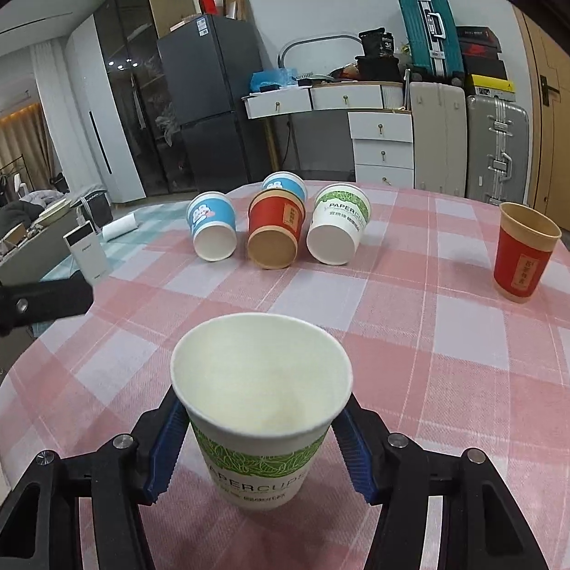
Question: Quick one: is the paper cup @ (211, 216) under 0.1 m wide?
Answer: Yes

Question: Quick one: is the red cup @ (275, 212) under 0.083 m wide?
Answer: Yes

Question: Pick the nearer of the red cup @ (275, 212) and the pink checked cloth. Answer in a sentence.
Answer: Between the red cup @ (275, 212) and the pink checked cloth, the lens is nearest to the pink checked cloth.

